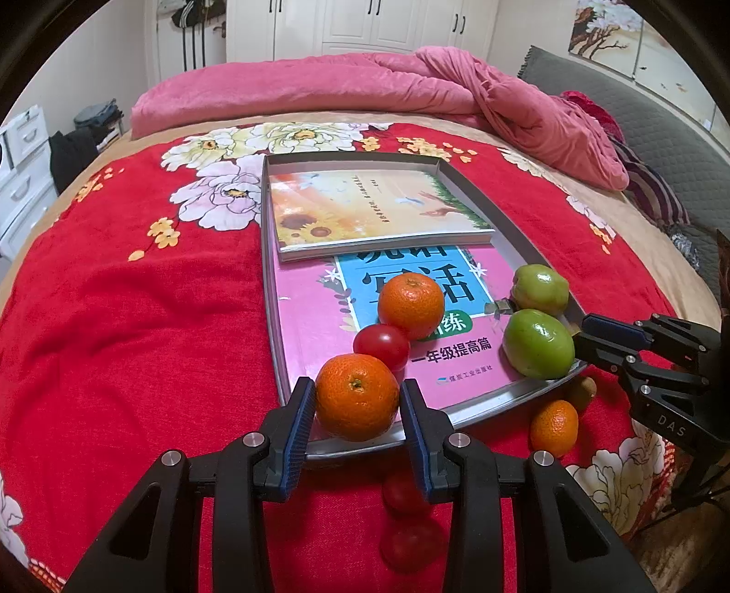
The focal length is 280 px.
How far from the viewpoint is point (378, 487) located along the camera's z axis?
11.8 centimetres

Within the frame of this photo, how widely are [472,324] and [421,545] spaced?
146 millimetres

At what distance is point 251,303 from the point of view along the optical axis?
0.178 meters

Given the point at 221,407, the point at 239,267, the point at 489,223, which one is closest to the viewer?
the point at 221,407

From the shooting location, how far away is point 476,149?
0.426 meters

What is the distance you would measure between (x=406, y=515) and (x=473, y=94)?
0.899 metres

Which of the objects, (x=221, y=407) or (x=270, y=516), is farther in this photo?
(x=221, y=407)

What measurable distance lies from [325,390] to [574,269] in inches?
12.80

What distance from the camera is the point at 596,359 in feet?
0.442

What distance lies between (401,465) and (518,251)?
21.8cm

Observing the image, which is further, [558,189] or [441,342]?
[558,189]

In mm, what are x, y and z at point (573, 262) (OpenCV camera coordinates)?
(257, -46, 280)

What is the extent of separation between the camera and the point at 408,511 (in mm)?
104

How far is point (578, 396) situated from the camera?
0.497 ft

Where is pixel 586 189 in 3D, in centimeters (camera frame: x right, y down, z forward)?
(57.2, -28.8, 52.8)

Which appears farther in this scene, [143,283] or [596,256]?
[596,256]

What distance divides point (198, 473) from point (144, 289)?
17.3cm

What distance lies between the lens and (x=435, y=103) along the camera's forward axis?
608 millimetres

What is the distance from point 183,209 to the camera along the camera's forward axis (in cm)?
22.8

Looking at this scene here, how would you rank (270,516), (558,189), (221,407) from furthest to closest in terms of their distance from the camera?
(558,189)
(221,407)
(270,516)

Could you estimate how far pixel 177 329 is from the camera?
0.539 feet

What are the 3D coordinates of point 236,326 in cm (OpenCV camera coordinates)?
(-8.2, 1.8, 16.7)

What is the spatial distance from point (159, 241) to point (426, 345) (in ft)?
0.763
